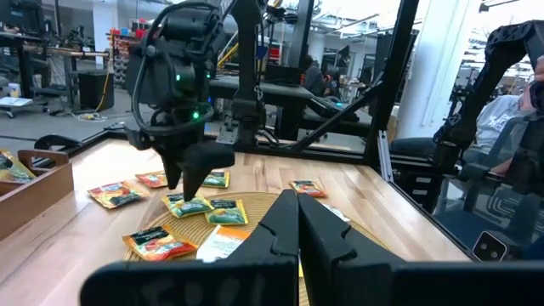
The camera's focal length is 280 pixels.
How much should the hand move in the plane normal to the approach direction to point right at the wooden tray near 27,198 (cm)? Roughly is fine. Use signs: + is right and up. [-35, -13]
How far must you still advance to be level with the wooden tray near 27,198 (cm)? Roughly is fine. 23
